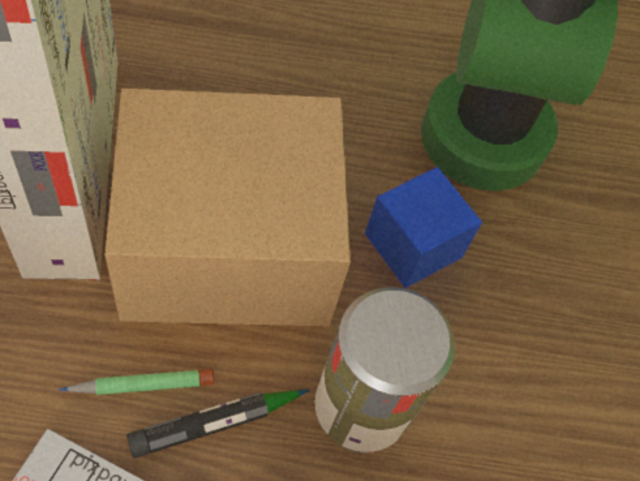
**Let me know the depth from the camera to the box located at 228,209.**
51.5 cm

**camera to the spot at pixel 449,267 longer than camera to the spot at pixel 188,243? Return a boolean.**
true

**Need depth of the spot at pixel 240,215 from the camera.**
51.4 cm

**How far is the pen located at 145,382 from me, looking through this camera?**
54.0 cm

